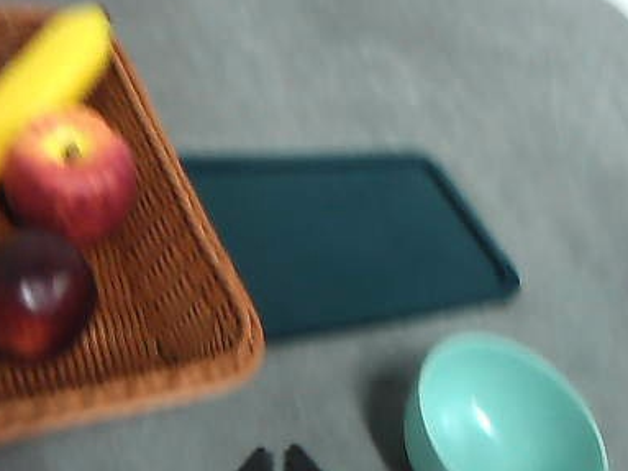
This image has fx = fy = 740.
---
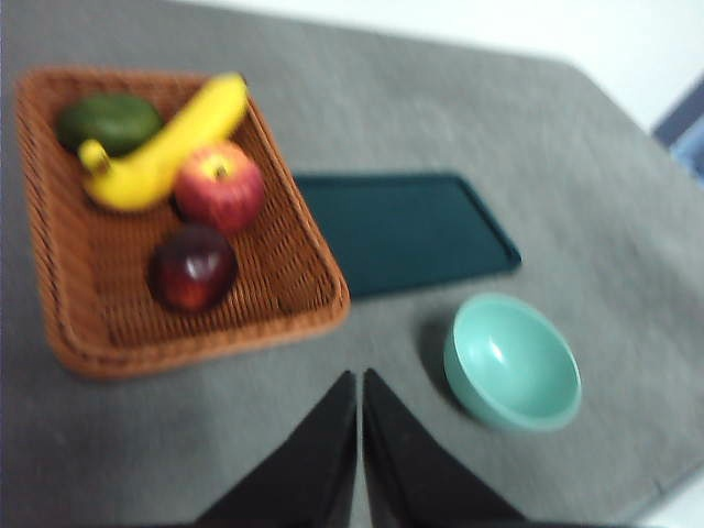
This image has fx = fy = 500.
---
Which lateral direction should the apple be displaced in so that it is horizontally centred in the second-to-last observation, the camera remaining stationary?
right
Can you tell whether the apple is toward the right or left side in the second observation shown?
left
